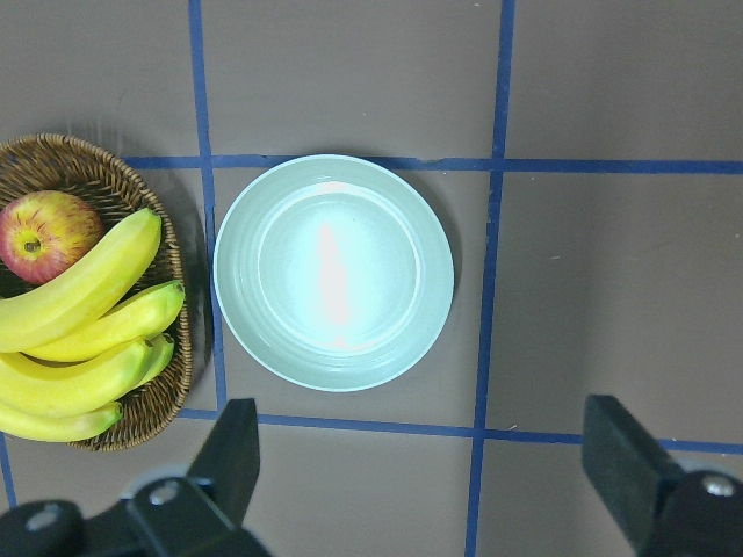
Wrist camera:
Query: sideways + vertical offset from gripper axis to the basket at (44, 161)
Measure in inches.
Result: left by 11.6 in, up by 2.8 in
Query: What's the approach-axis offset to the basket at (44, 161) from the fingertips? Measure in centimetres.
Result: around 29.9 cm
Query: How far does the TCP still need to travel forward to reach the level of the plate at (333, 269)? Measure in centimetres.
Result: around 29.9 cm
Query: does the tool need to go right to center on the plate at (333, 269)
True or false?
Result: false
